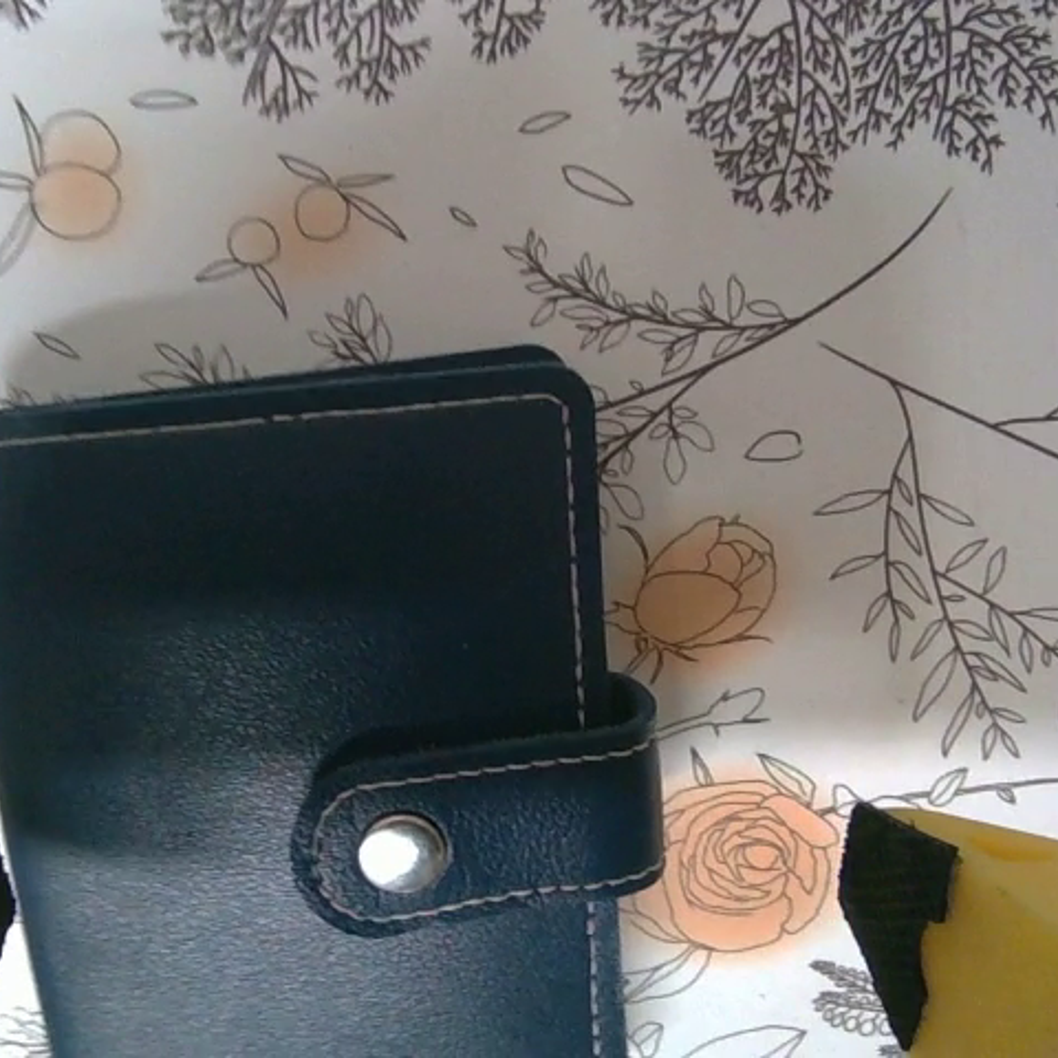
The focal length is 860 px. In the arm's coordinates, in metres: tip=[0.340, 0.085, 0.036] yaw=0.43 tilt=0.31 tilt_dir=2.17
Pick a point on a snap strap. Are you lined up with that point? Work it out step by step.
Snap strap: at (415, 838)
Where the gripper would land: (425, 849)
Gap right in the picture ~ -0.001 m
Gap up in the picture ~ 0.000 m
Picture right, in the arm's axes = (cos(yaw), sin(yaw)) = (cos(0.43), sin(0.43)) = (0.909, 0.417)
Picture up, in the arm's axes = (-sin(yaw), cos(yaw)) = (-0.417, 0.909)
Move = gap right * picture right + gap up * picture up = -0.001 * (0.909, 0.417) + 0.000 * (-0.417, 0.909) = (-0.001, 0.000) m
New position = tip + move = (0.340, 0.085) + (-0.001, 0.000) = (0.339, 0.085) m
Distance to move = sqrt((-0.001)**2 + 0.000**2) = 0.001 m
Lined up (within 0.02 m)? 0.001 < 0.02, so yes
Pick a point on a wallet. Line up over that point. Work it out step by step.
Wallet: at (322, 750)
Where the gripper would land: (425, 849)
Gap right in the picture ~ -0.012 m
Gap up in the picture ~ 0.010 m
Picture right, in the arm's axes = (cos(yaw), sin(yaw)) = (cos(0.43), sin(0.43)) = (0.909, 0.417)
Picture up, in the arm's axes = (-sin(yaw), cos(yaw)) = (-0.417, 0.909)
Move = gap right * picture right + gap up * picture up = -0.012 * (0.909, 0.417) + 0.010 * (-0.417, 0.909) = (-0.015, 0.004) m
New position = tip + move = (0.340, 0.085) + (-0.015, 0.004) = (0.325, 0.089) m
Distance to move = sqrt((-0.015)**2 + 0.004**2) = 0.016 m
Lined up before the move (within 0.02 m)? 0.016 < 0.02, so yes
